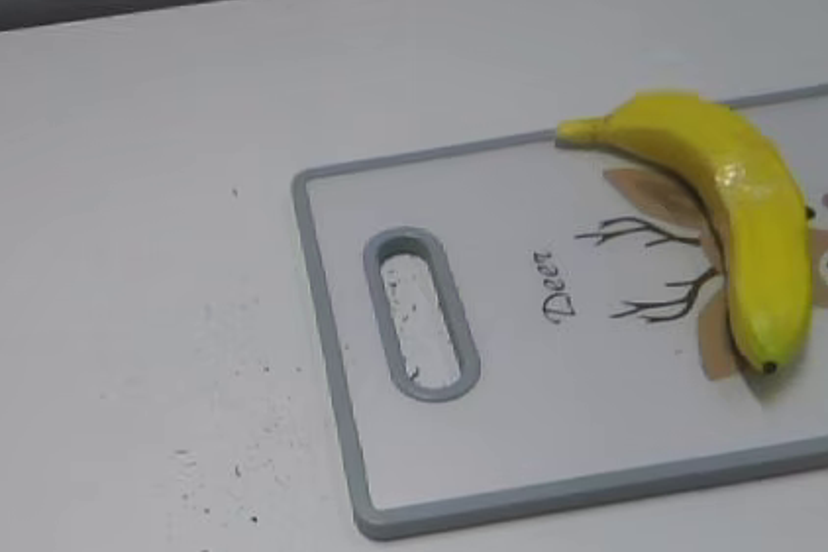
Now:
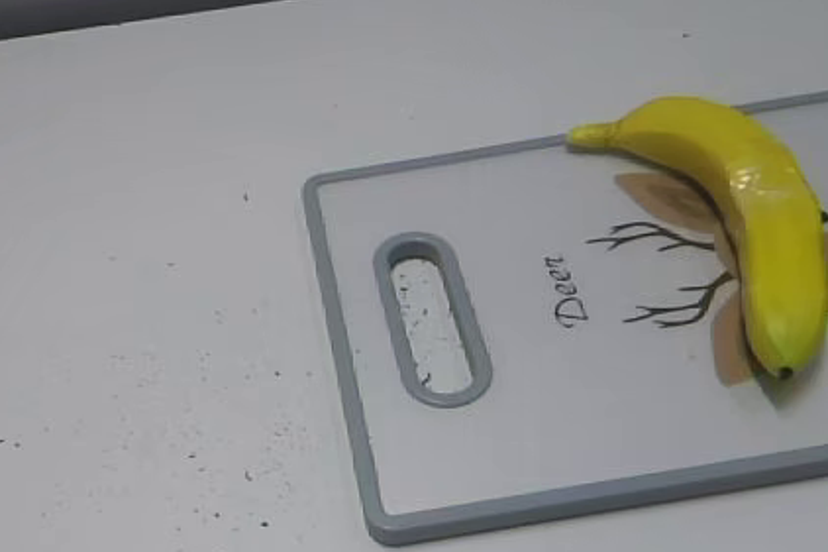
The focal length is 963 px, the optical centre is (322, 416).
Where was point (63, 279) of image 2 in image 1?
[52, 275]
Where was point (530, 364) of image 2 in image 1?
[518, 359]
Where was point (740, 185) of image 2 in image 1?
[726, 181]
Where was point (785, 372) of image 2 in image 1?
[769, 366]
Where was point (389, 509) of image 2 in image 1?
[377, 504]
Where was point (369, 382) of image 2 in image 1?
[358, 377]
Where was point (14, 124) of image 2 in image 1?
[3, 119]
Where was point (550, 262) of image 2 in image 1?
[538, 257]
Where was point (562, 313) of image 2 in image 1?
[549, 308]
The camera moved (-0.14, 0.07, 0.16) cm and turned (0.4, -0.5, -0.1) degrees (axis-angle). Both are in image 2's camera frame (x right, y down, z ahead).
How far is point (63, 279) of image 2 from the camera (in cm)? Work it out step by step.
Same point in image 1: (52, 275)
Lens distortion: small
Corrected for the turn = (52, 275) rotated by (-0.4, 0.5, 0.1) degrees = (62, 282)
Parallax in y = 282 - 279 = 3 px, too small to triangulate
Estimated depth ≈ 48.8 cm
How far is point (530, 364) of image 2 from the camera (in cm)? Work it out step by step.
Same point in image 1: (518, 359)
Lens distortion: small
Corrected for the turn = (518, 359) rotated by (-0.4, 0.5, 0.1) degrees = (527, 366)
Parallax in x = 527 - 530 = -3 px, too small to triangulate
Estimated depth ≈ 42.1 cm
